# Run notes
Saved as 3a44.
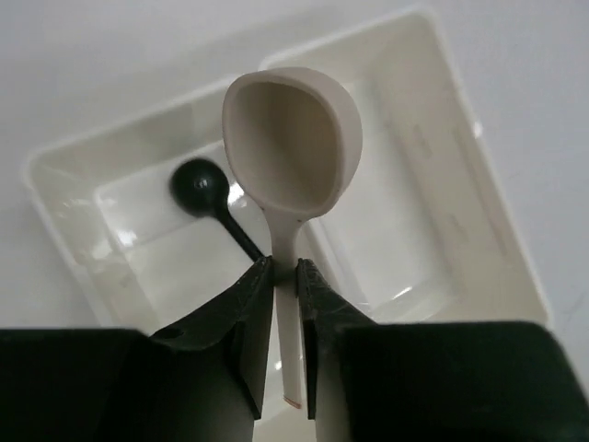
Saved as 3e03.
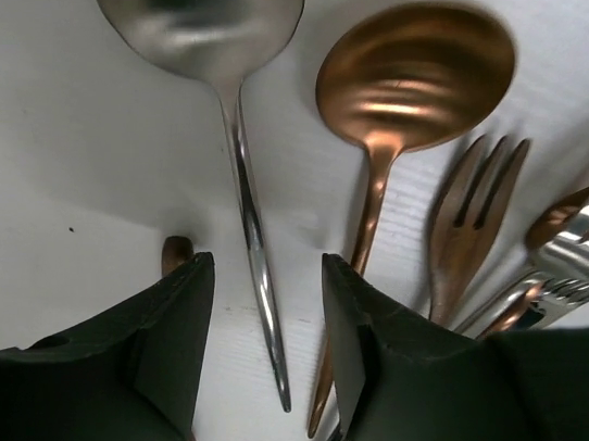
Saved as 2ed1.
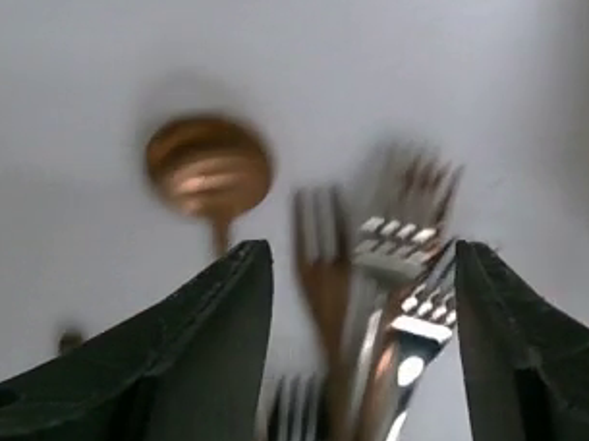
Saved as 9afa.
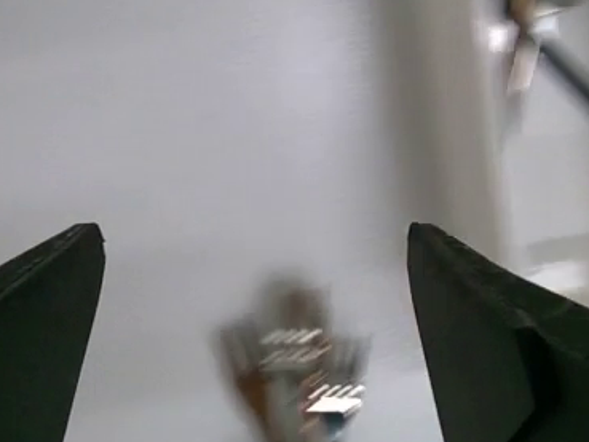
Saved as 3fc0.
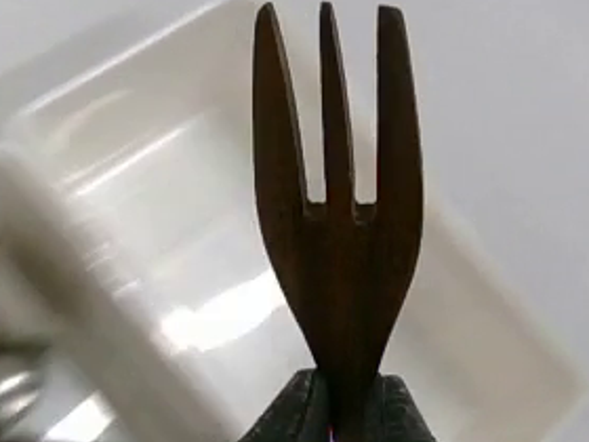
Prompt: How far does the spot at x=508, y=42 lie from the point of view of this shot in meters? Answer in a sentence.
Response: The photo places the spot at x=508, y=42 at a depth of 0.570 metres.

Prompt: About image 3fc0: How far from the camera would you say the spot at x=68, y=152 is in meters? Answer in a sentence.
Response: Along the camera's viewing axis, the spot at x=68, y=152 is 0.414 metres out.

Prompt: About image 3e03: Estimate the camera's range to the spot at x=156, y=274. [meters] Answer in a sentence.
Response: Looking through the camera, the spot at x=156, y=274 is about 0.163 metres away.

